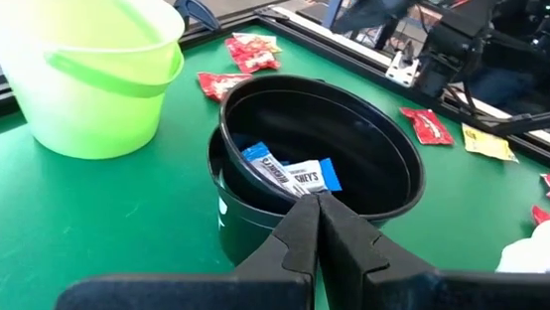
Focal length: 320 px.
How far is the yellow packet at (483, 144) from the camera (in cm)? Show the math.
Real size ≈ 8.9 cm
Edges: (463, 136), (514, 156)
Size in pixels = √((514 - 463)² + (156 - 136)²) = 55 px
Distance from the camera = focal length × real size / size in pixels = 320 × 8.9 / 55 = 51.8 cm
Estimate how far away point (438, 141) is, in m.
0.492
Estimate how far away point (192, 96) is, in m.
0.405
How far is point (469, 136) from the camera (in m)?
0.540
